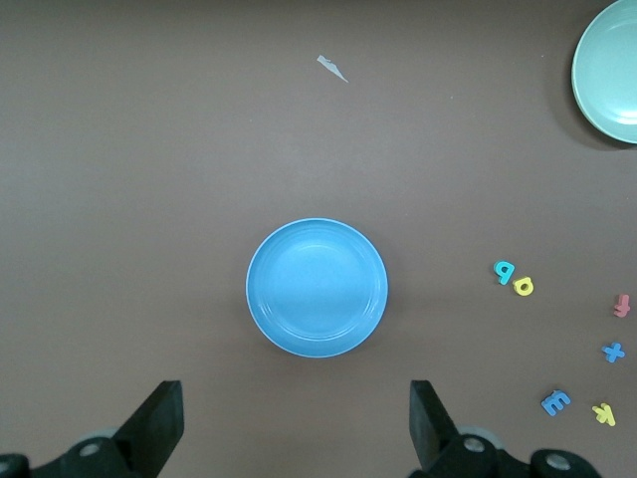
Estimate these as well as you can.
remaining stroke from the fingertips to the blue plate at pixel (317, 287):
392 mm.
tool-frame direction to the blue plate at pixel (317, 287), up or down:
Down.
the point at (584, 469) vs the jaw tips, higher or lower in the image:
Lower.
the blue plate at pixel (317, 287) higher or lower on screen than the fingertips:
Higher.
